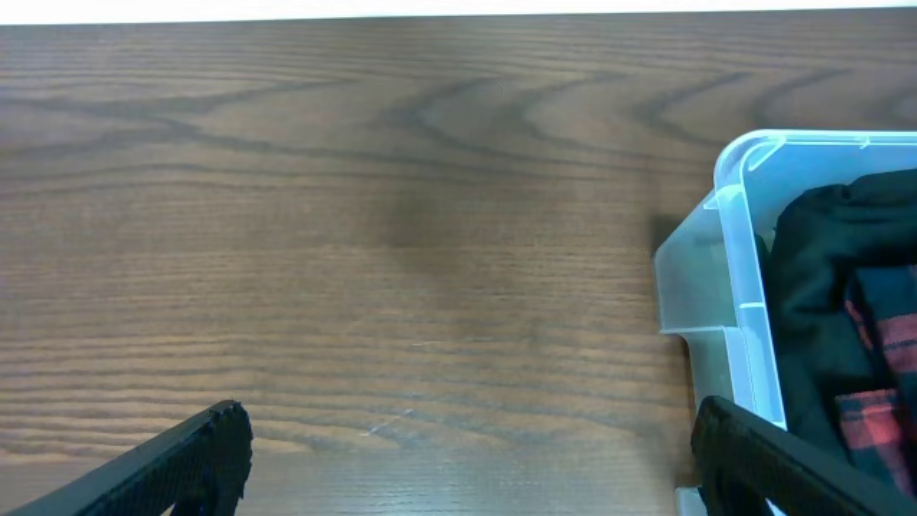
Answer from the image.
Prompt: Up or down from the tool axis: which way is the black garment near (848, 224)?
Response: down

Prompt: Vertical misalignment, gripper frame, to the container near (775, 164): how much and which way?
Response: 0.011 m up

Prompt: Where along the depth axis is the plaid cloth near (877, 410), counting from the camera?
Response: about 0.219 m

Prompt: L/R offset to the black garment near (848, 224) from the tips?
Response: 0.217 m right

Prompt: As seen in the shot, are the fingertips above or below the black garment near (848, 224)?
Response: below

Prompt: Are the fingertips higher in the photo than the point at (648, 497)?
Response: yes

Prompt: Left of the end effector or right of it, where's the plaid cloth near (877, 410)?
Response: right

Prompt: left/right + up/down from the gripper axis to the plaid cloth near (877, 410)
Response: 0.199 m right and 0.089 m down

